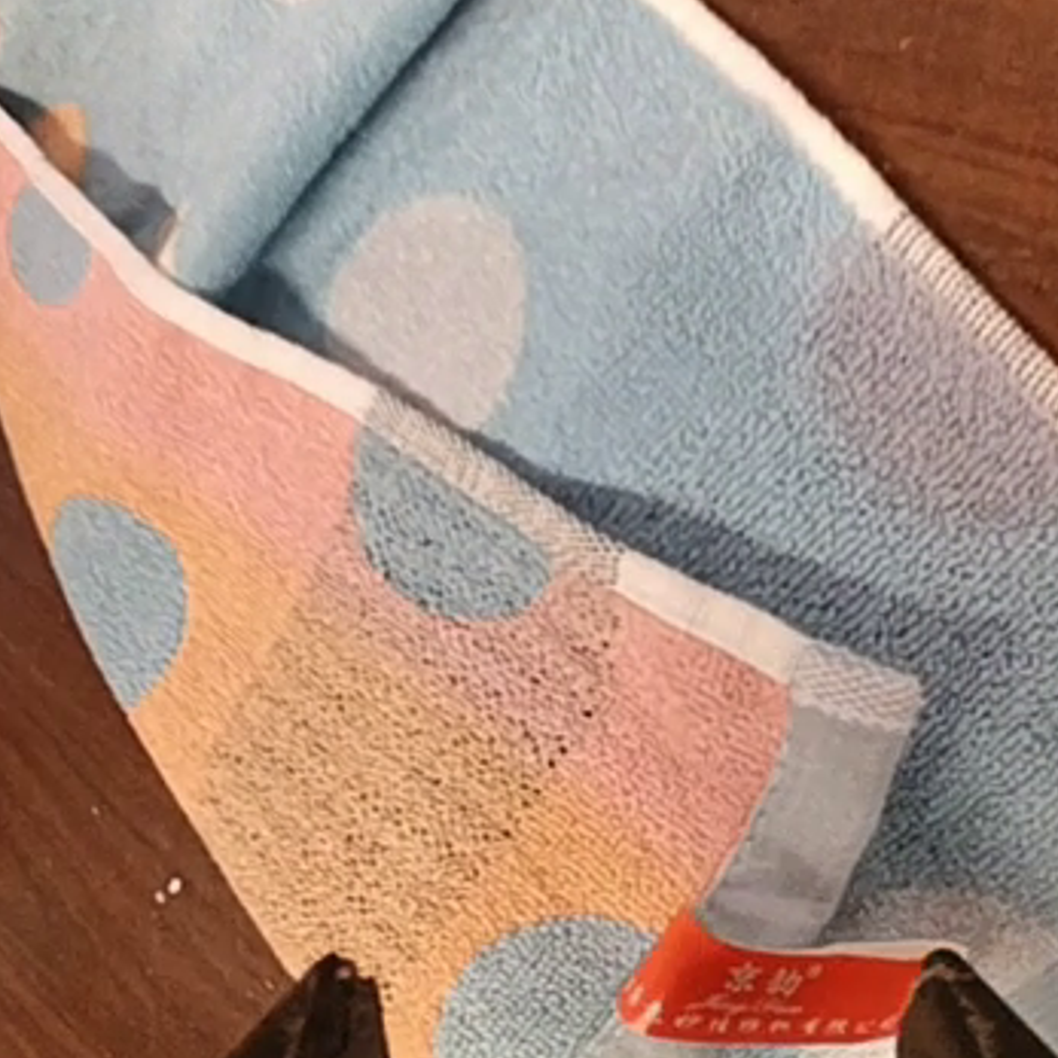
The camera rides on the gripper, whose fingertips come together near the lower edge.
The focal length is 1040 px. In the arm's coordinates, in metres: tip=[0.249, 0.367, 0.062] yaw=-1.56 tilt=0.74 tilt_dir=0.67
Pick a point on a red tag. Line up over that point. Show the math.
Red tag: at (702, 989)
Going straight down, the gripper lands at: (702, 967)
Gap right in the image ≈ 0.000 m
Gap up in the image ≈ -0.003 m
Image right, in the arm's axes = (cos(yaw), sin(yaw)) = (cos(-1.56), sin(-1.56)) = (0.011, -1.000)
Image up, in the arm's axes = (-sin(yaw), cos(yaw)) = (1.000, 0.011)
Move = gap right · image right + gap up · image up = 0.000 · (0.011, -1.000) + (-0.003) · (1.000, 0.011) = (-0.003, 0.000) m
Goal = tip + move = (0.249, 0.367) + (-0.003, 0.000) = (0.246, 0.367) m
Length of the move = √((-0.003)² + 0.000²) = 0.003 m
Lined up before the move (within 0.02 m)? 0.003 < 0.02, so yes
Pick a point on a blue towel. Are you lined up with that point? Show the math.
Blue towel: at (330, 44)
Going straight down, the gripper lands at: (702, 967)
Gap right in the image ≈ -0.075 m
Gap up in the image ≈ 0.142 m
Image right, in the arm's axes = (cos(yaw), sin(yaw)) = (cos(-1.56), sin(-1.56)) = (0.011, -1.000)
Image up, in the arm's axes = (-sin(yaw), cos(yaw)) = (1.000, 0.011)
Move = gap right · image right + gap up · image up = -0.075 · (0.011, -1.000) + 0.142 · (1.000, 0.011) = (0.141, 0.077) m
Goal = tip + move = (0.249, 0.367) + (0.141, 0.077) = (0.390, 0.444) m
Length of the move = √(0.141² + 0.077²) = 0.161 m
Lined up (within 0.02 m)? 0.161 ≥ 0.02, so no
